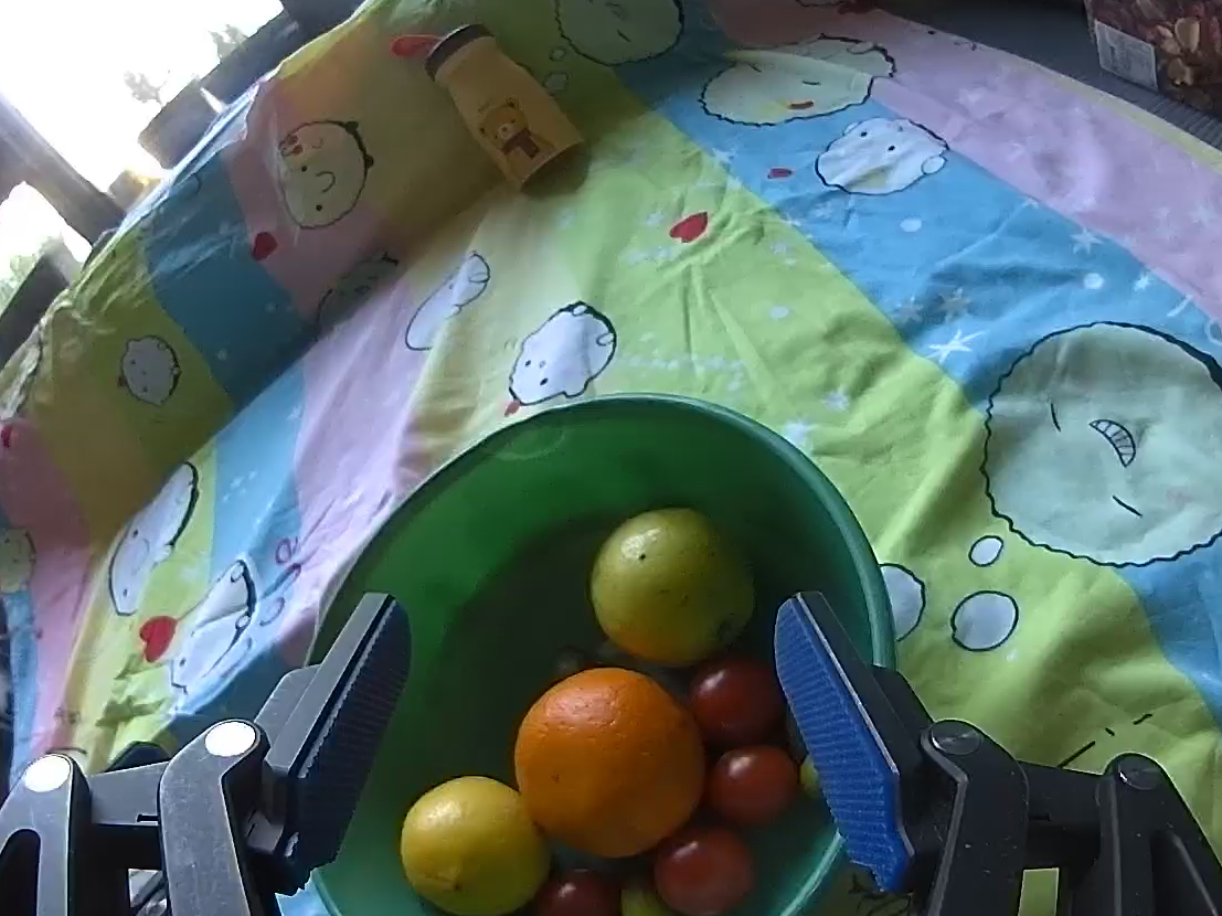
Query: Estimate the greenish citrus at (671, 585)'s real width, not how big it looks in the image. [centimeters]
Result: 5.1 centimeters
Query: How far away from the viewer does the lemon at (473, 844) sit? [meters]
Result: 0.182 meters
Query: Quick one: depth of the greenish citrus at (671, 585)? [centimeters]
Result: 21.0 centimeters
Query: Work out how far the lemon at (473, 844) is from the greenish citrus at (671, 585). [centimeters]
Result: 10.6 centimeters
